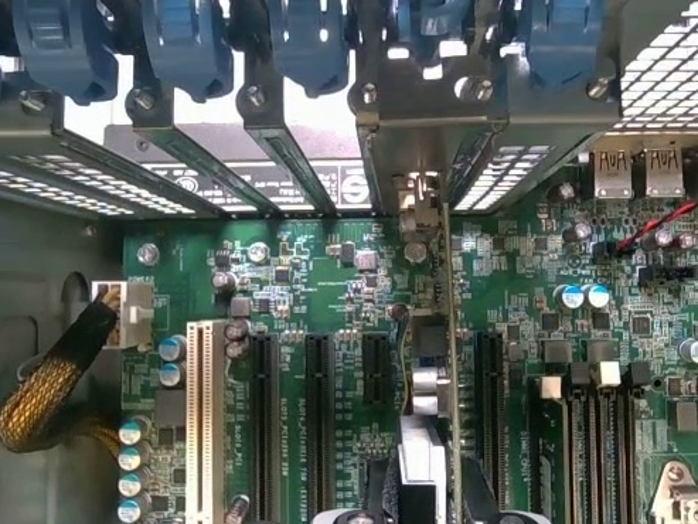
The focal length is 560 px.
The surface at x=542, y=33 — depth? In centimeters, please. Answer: Around 8.5 cm.
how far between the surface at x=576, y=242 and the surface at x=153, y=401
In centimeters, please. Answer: Just about 16.8 cm.
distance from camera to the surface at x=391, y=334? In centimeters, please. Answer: 20.6 cm, roughly.
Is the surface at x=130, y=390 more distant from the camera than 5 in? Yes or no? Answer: yes
